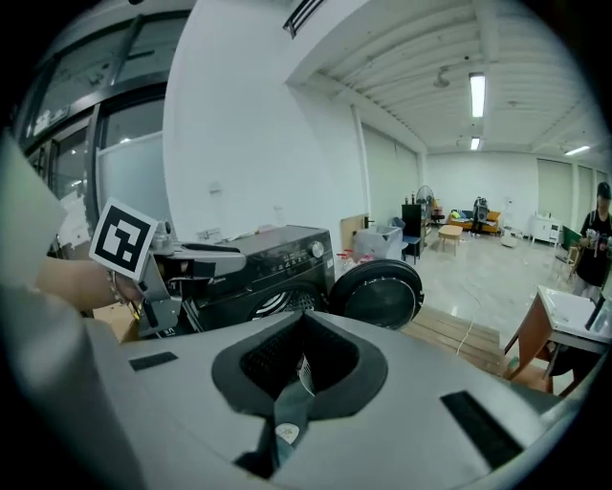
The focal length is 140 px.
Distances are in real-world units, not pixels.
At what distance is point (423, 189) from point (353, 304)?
3.850m

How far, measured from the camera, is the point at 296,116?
1.280 metres

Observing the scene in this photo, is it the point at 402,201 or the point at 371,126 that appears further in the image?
the point at 402,201

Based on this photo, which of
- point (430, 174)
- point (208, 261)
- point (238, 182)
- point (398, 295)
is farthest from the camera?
point (430, 174)

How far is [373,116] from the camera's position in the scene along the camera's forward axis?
6.721 ft

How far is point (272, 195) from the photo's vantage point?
4.301ft

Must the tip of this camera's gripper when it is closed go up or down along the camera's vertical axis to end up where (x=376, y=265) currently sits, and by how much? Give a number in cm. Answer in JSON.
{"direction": "down", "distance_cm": 4.6}

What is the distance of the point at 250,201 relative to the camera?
3.974 feet

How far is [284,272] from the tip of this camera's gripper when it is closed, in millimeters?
443

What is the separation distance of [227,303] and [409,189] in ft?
15.912

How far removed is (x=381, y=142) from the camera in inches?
99.23

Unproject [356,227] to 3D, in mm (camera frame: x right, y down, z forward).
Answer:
(737, -220, 2021)

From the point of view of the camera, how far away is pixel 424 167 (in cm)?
381.7

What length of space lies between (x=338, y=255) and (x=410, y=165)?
4.318 meters

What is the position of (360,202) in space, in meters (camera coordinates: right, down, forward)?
(0.814, -0.598, 2.033)

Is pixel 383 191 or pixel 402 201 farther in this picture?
pixel 402 201

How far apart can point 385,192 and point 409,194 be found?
5.267 ft

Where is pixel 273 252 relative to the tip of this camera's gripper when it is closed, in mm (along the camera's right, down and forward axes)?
(-109, -18, 398)

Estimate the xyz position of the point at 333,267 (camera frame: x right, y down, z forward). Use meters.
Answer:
(0.138, 0.124, 0.701)

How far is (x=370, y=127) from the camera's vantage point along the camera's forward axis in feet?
7.484

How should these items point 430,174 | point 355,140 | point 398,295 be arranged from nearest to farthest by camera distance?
1. point 398,295
2. point 355,140
3. point 430,174

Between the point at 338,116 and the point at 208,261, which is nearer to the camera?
the point at 208,261

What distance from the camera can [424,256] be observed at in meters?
2.525

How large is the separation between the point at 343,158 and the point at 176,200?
1.923 m

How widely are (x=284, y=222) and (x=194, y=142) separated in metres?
1.027

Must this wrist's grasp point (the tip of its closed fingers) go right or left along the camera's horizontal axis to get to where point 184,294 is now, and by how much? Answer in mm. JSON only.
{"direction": "left", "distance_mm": 155}

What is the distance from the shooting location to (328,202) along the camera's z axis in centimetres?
169.4
